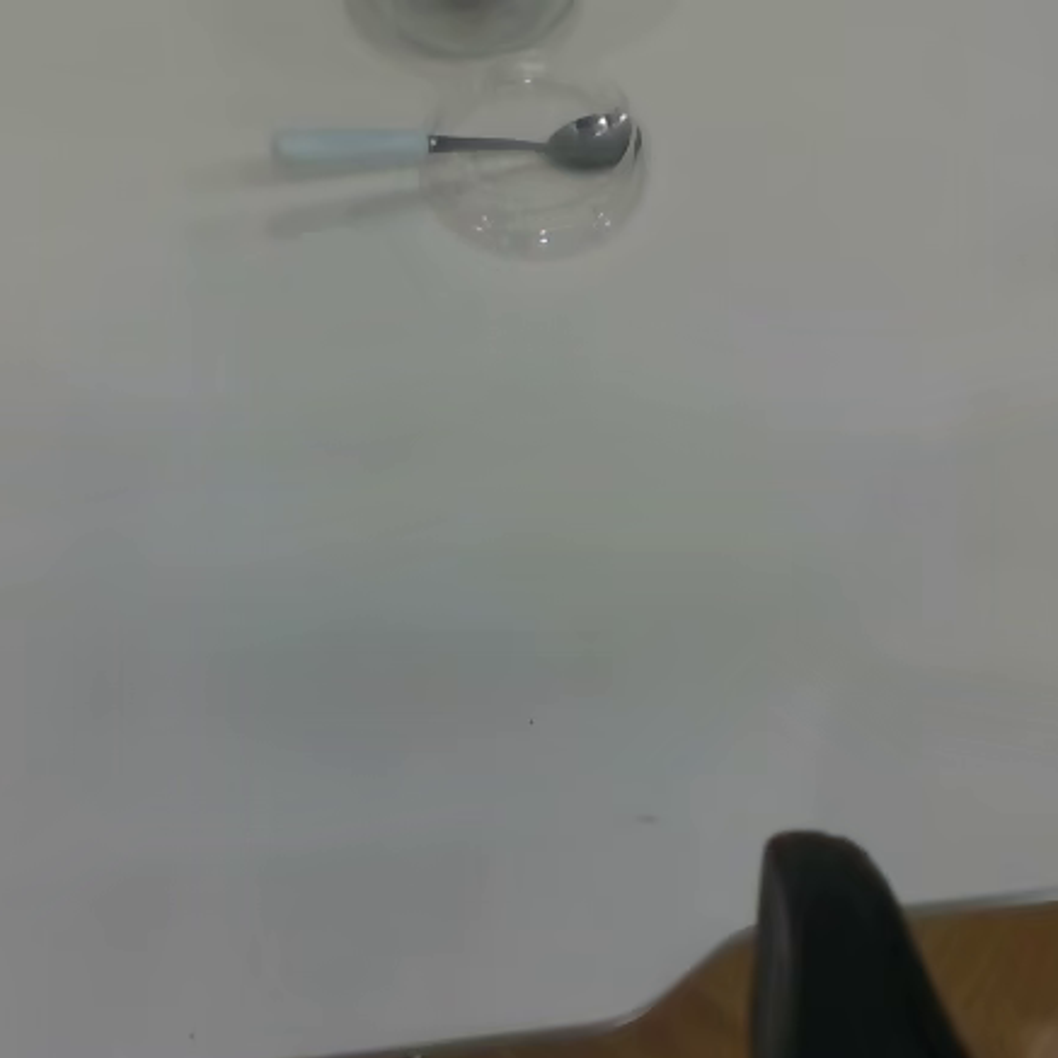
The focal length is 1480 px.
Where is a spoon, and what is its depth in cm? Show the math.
Position in the image: (589, 144)
Endpoints: (282, 161), (632, 138)
Size in the image = sqrt((632 - 282)**2 + (161 - 138)**2) = 351 px
Real size ~ 13.8 cm
Distance = focal length * real size / size in the image = 1480 * 13.8 / 351 = 58.2 cm
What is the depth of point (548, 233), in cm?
57.1
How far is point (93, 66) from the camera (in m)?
0.599
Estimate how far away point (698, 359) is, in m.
0.550
